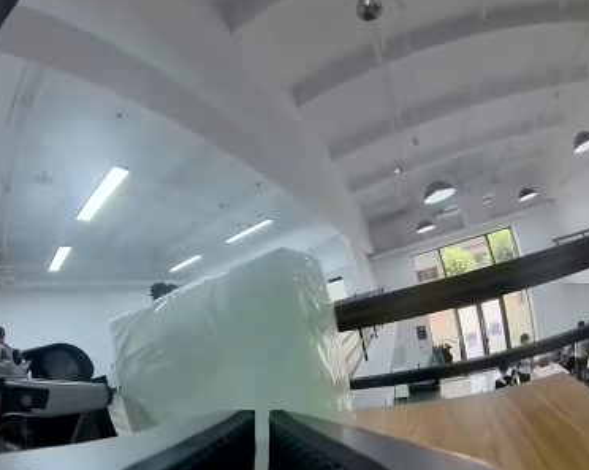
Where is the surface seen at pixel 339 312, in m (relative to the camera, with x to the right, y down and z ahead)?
(0.133, 0.217, 0.662)

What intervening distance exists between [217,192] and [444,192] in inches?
165.17

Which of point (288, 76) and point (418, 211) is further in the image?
point (418, 211)

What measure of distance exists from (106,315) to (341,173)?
22.770 feet

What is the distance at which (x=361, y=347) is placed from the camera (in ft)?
9.59

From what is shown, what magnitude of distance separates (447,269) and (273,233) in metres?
5.43

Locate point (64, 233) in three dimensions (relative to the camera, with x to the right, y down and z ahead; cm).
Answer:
(-480.1, -33.1, 383.1)

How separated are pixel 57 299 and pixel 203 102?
6.31m

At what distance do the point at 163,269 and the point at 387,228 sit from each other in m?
7.31

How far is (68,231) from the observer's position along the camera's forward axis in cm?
388.7

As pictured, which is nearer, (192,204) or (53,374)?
(53,374)

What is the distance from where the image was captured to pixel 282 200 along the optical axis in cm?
622.5

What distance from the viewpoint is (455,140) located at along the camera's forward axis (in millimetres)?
5005

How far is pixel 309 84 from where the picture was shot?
131.39 inches

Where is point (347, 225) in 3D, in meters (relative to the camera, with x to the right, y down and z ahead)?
(1.045, -0.202, 4.836)

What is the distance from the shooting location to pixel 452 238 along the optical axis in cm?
691.1

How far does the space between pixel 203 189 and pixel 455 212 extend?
6.66m

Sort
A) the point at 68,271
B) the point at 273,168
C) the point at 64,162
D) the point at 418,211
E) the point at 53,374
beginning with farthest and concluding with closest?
the point at 418,211, the point at 68,271, the point at 64,162, the point at 273,168, the point at 53,374

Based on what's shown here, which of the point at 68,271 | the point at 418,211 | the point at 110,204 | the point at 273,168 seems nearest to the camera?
the point at 273,168

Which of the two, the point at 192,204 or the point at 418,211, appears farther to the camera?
the point at 418,211

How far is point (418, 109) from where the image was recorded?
4.19 metres

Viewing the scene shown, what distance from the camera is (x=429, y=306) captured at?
57.3 centimetres

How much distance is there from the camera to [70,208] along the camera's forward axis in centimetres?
340.5
